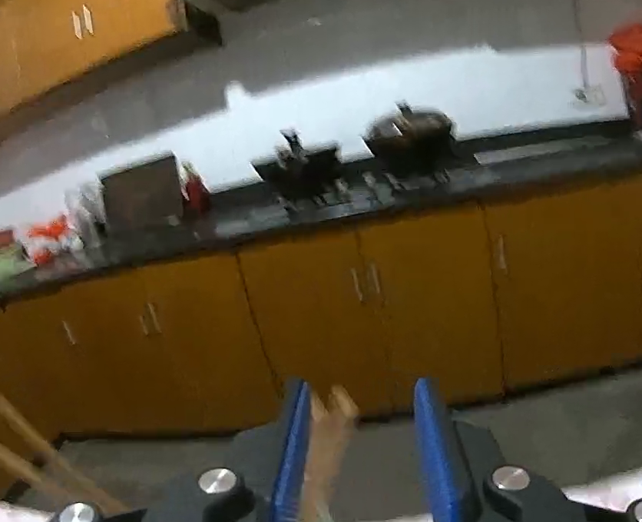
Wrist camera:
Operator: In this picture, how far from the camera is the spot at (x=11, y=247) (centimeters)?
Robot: 208.7 cm
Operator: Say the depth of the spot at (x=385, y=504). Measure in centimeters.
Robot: 120.5 cm
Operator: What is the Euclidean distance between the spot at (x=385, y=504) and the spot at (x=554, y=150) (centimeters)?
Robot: 145.0 cm
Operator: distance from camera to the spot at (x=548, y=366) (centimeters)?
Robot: 142.0 cm
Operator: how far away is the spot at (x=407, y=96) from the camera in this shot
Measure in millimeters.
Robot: 1785 mm
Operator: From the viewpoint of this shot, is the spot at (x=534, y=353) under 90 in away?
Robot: yes
